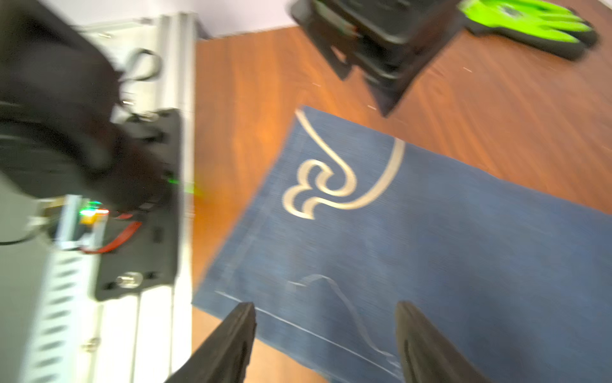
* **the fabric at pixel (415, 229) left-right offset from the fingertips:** Right 10.8 cm
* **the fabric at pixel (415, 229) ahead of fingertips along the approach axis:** 12.0 cm
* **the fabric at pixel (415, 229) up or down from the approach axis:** Down
